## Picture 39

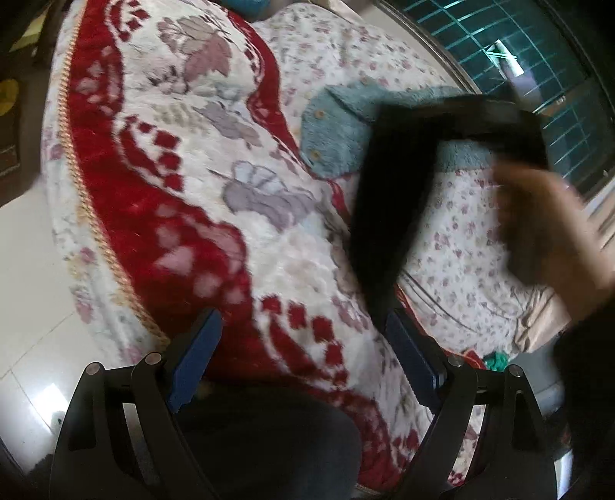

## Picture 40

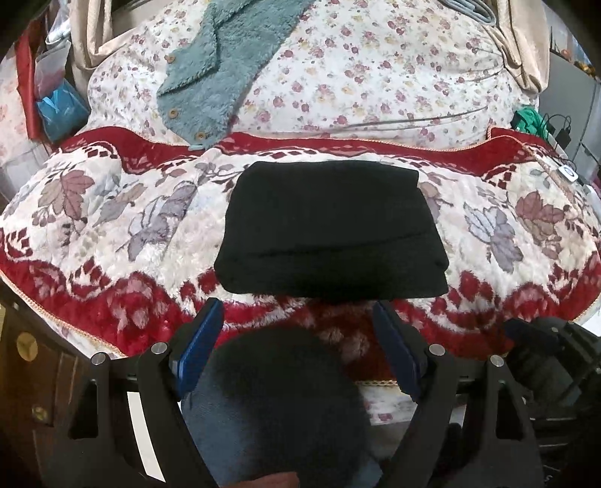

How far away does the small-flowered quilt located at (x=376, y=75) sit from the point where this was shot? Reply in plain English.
From the viewpoint of this photo, the small-flowered quilt located at (x=376, y=75) is 44.2 cm away.
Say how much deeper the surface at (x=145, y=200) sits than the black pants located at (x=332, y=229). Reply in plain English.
Relative to the black pants located at (x=332, y=229), the surface at (x=145, y=200) is further back by 12.5 cm.
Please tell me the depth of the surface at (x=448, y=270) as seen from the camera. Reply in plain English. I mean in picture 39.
The surface at (x=448, y=270) is at a depth of 61.5 cm.
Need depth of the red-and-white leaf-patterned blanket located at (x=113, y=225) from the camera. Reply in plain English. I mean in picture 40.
The red-and-white leaf-patterned blanket located at (x=113, y=225) lies at roughly 29.1 cm from the camera.
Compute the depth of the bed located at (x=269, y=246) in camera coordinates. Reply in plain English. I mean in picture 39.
The distance between the camera and the bed located at (x=269, y=246) comes out to 23.6 cm.
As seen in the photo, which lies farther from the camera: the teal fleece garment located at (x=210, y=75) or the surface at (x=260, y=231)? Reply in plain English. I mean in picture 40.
When the teal fleece garment located at (x=210, y=75) and the surface at (x=260, y=231) are compared by camera distance, the farther is the teal fleece garment located at (x=210, y=75).
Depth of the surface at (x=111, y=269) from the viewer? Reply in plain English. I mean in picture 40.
The z-distance from the camera to the surface at (x=111, y=269) is 23.5 cm.
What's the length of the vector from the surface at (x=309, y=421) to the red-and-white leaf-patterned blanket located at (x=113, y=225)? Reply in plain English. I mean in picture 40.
The distance from the surface at (x=309, y=421) to the red-and-white leaf-patterned blanket located at (x=113, y=225) is 38.5 cm.
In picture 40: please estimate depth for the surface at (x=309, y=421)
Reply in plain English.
The surface at (x=309, y=421) lies at roughly 11.6 cm from the camera.
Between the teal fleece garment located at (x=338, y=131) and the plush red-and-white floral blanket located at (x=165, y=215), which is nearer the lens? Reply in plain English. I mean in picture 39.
When the plush red-and-white floral blanket located at (x=165, y=215) and the teal fleece garment located at (x=338, y=131) are compared by distance to the camera, the closer is the plush red-and-white floral blanket.
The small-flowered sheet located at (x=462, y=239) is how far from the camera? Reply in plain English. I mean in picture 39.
Measured from the camera, the small-flowered sheet located at (x=462, y=239) is 61.2 cm away.
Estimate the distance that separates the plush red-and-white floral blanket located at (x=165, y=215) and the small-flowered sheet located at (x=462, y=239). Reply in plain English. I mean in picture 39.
The distance separating the plush red-and-white floral blanket located at (x=165, y=215) and the small-flowered sheet located at (x=462, y=239) is roughly 74.4 cm.
